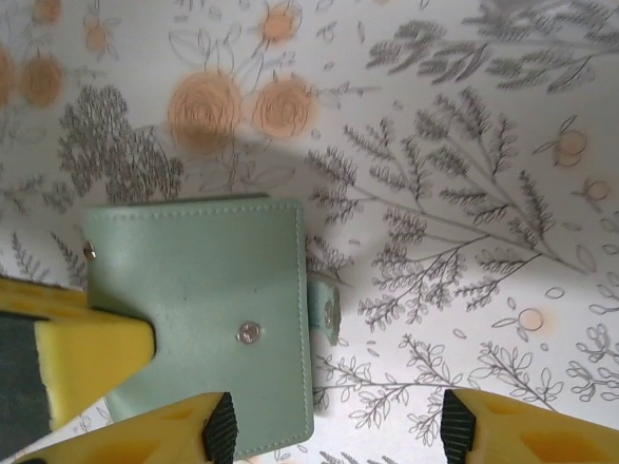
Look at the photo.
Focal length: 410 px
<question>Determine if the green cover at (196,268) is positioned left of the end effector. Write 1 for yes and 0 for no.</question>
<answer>1</answer>
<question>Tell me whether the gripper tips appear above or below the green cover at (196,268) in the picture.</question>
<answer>Below.</answer>
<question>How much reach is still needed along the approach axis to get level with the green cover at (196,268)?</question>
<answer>65mm forward.</answer>
